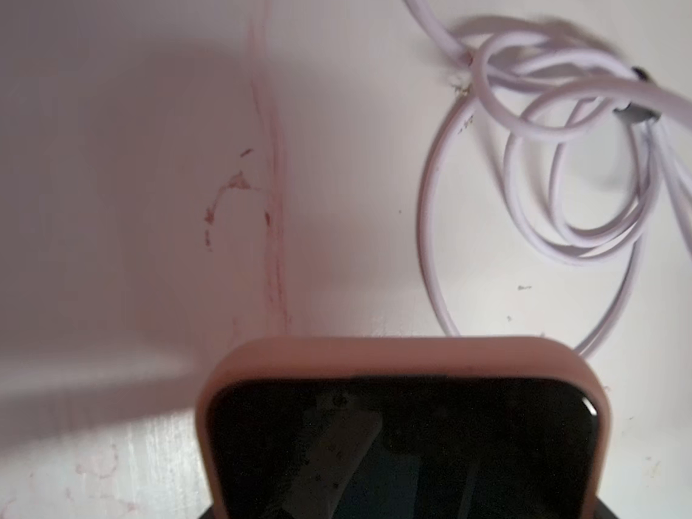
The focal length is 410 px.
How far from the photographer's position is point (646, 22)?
5.98 inches

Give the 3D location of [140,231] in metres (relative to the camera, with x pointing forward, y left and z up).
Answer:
(0.113, 0.051, 0.006)

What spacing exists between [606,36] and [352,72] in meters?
0.104

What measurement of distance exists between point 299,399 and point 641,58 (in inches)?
7.11

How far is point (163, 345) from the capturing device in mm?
120

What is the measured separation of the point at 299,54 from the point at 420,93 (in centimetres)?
3.7

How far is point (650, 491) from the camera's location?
0.209 meters

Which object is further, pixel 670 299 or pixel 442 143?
pixel 670 299

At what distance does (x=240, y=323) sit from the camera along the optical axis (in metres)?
0.125

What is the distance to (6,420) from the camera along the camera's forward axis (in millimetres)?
112

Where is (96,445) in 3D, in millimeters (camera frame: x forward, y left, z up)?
(119, 66, -47)

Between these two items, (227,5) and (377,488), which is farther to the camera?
(227,5)

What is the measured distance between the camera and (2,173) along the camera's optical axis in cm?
10.4

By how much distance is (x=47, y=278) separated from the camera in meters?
0.109

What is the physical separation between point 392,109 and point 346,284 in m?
0.053

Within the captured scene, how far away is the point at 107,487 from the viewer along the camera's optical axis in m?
0.121

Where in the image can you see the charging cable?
[613, 174]

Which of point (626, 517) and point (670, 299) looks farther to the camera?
point (626, 517)
